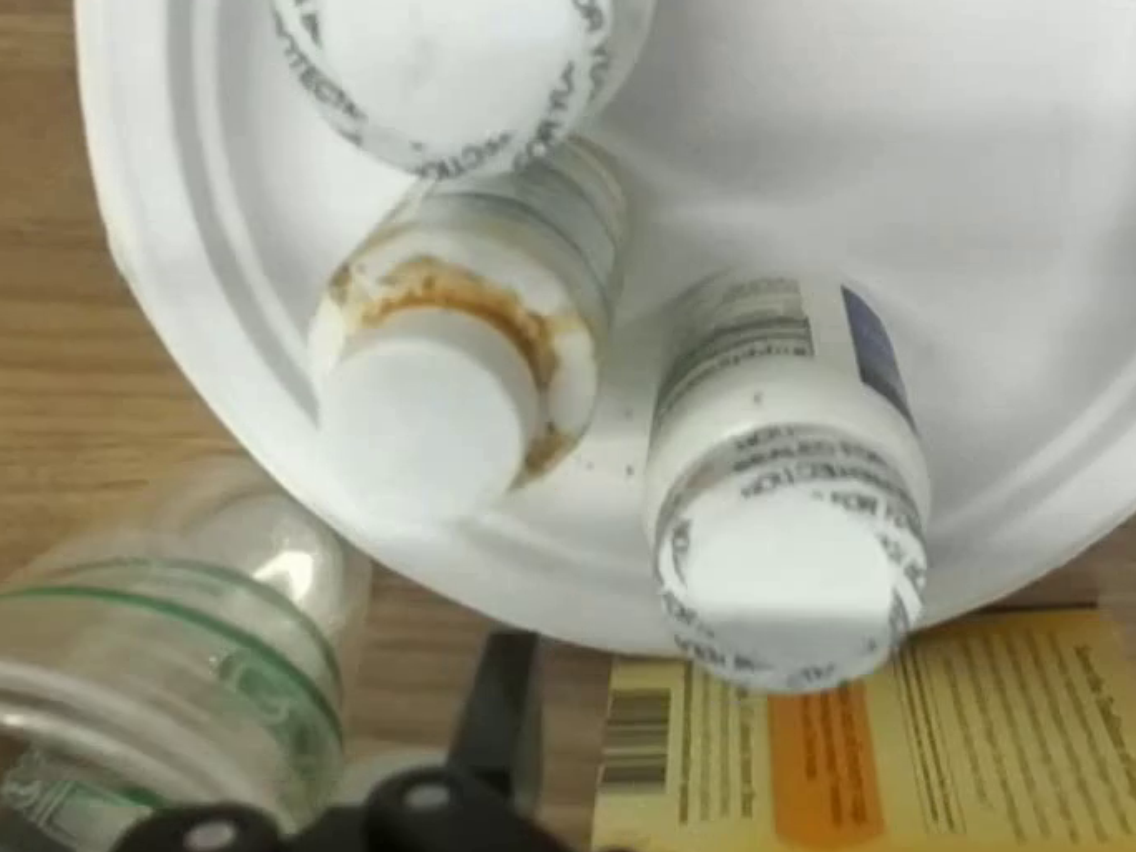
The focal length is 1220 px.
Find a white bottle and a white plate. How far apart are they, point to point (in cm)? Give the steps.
White bottle: pixel (786, 507), depth: about 16.9 cm
White plate: pixel (1007, 105), depth: about 22.0 cm
Gap in the image plane: about 8.6 cm
Depth gap = 22.0 - 16.9 = 5.1 cm
Distance = sqrt(gap in the image plane^2 + depth gap^2) = sqrt(8.6^2 + 5.1^2) = 10.0 cm
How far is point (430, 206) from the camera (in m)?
0.175
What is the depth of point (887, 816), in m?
0.223
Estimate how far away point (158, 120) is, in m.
0.214
